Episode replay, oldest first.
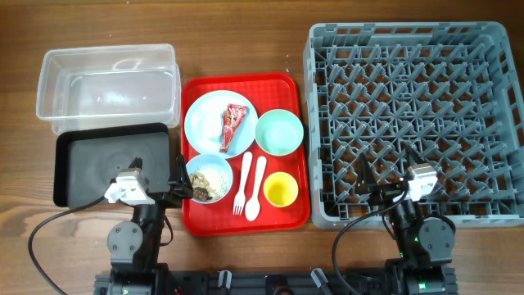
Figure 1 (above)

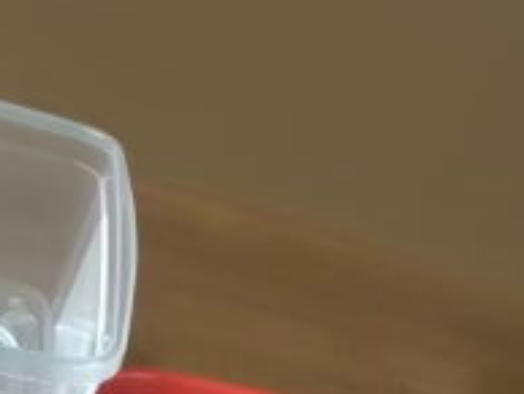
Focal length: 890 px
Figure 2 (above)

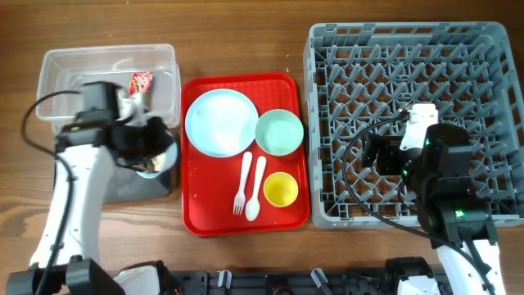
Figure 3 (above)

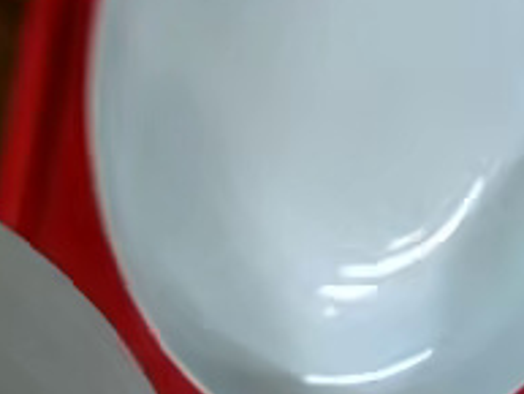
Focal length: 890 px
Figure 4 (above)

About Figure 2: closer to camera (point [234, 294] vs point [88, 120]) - Point [234, 294]
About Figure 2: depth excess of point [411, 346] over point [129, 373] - 154 mm
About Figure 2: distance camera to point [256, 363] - 452 mm
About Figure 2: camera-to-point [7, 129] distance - 372 mm
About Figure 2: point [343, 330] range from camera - 518 mm
